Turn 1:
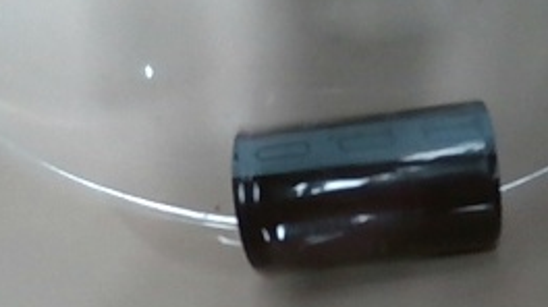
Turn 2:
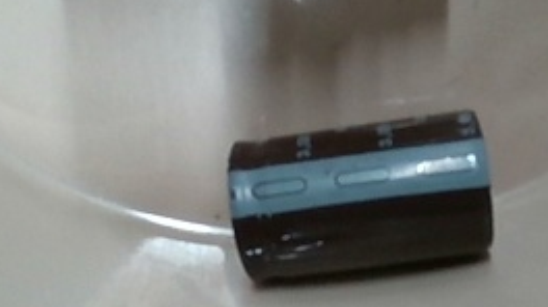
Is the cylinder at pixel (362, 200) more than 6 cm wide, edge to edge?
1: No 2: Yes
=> 1
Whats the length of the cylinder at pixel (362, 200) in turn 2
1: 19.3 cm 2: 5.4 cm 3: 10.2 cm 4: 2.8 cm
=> 2
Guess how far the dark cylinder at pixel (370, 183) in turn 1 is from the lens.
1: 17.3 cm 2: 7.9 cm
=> 1
